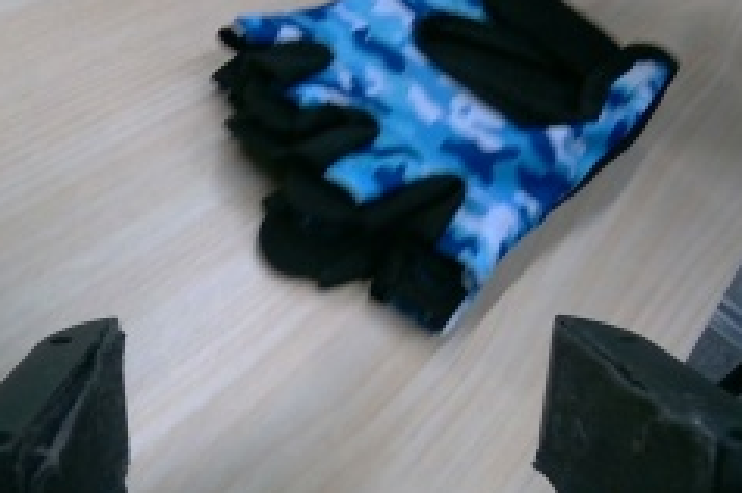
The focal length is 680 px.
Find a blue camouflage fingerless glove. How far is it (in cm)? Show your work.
Position in the image: (450, 110)
Opposite edges: (318, 7), (534, 224)
Apparent size = sqrt((534 - 318)^2 + (224 - 7)^2) = 306 px
True size ≈ 8.1 cm
Depth = focal length * true size / apparent size = 680 * 8.1 / 306 = 18.0 cm
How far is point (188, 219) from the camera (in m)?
0.158
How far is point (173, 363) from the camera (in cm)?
13.8
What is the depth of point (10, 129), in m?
0.158
